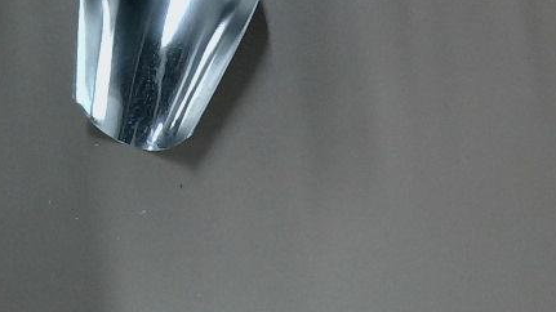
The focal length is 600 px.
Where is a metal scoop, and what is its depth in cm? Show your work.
Location: (163, 34)
Edges: (76, 33), (238, 42)
Size in the image = √((238 - 76)² + (42 - 33)²) = 162 px
True size ≈ 8.9 cm
Distance = focal length · true size / size in the image = 600 · 8.9 / 162 = 33.0 cm
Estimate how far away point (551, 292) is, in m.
0.352
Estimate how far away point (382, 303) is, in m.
0.351
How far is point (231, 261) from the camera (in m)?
0.351
